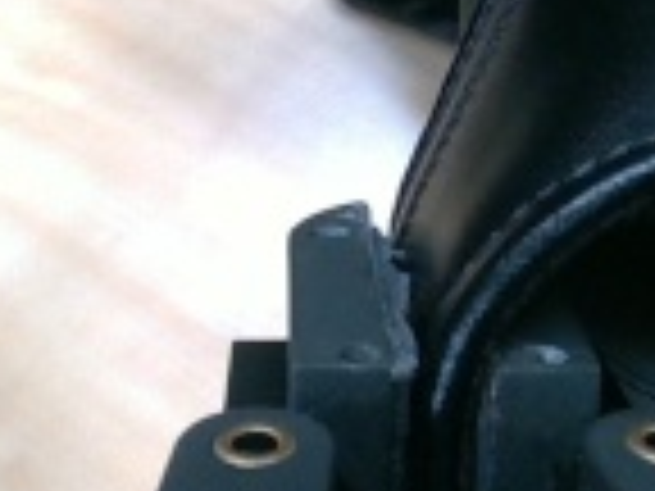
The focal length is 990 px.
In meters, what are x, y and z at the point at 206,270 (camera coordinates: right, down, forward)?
(-0.045, 0.009, 0.370)

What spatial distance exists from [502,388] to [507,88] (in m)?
0.029

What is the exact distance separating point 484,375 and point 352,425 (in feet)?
0.038

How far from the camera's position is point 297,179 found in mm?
372

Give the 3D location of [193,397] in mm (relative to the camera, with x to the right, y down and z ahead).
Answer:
(-48, 54, 352)

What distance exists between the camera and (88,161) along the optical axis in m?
0.412

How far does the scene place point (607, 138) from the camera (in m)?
0.081

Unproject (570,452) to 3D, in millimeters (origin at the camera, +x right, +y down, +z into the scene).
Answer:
(20, 17, 80)

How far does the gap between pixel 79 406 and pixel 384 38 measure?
0.181 meters

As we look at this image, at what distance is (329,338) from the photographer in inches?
3.32

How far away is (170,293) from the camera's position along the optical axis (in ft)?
1.223

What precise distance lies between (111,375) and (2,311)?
6.3cm

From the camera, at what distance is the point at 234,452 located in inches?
2.90

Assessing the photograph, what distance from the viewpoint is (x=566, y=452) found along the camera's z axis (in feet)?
0.262

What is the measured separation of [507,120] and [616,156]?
13mm

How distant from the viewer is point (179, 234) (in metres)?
0.381

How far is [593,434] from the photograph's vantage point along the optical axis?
7.4 centimetres

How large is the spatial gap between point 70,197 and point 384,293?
337 millimetres

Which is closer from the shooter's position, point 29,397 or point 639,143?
point 639,143
